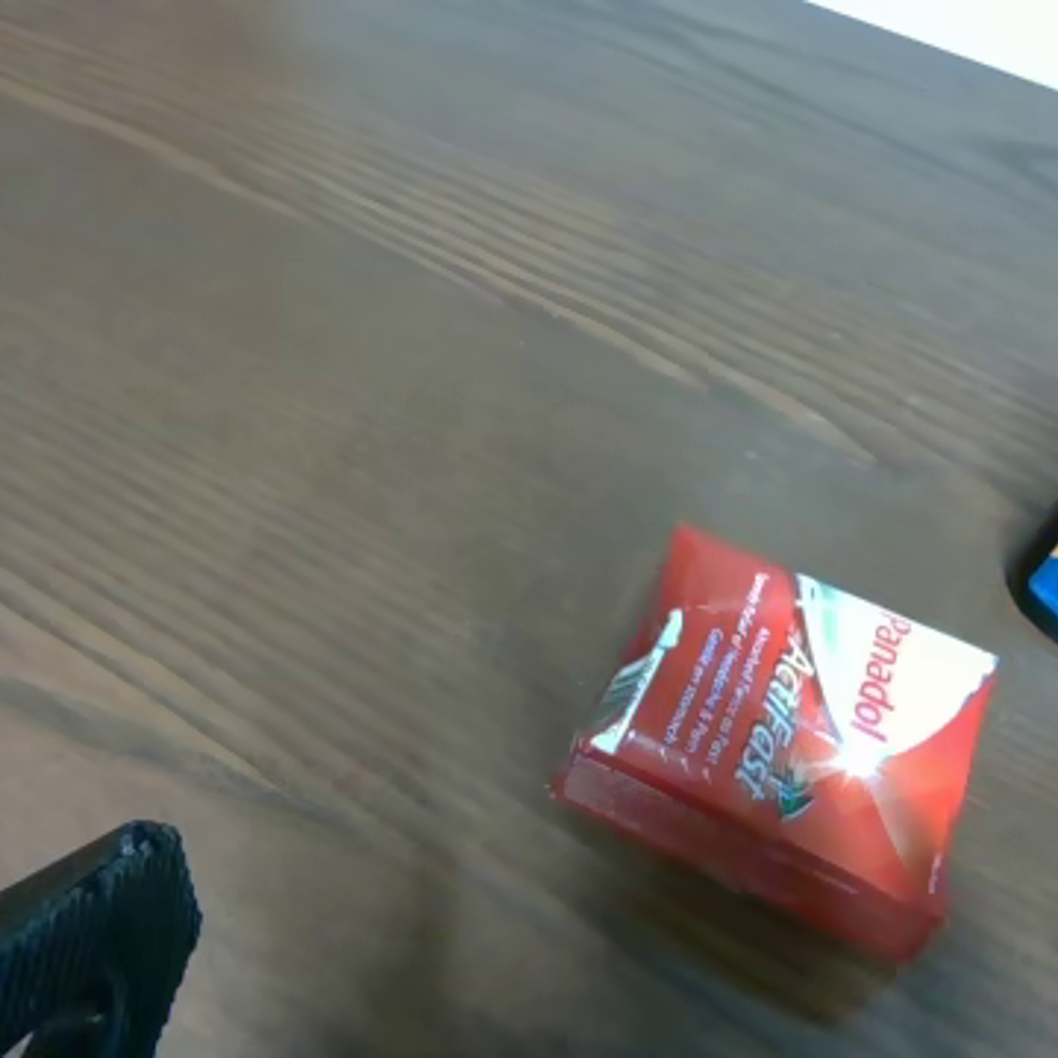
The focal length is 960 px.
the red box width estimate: 7.8 centimetres
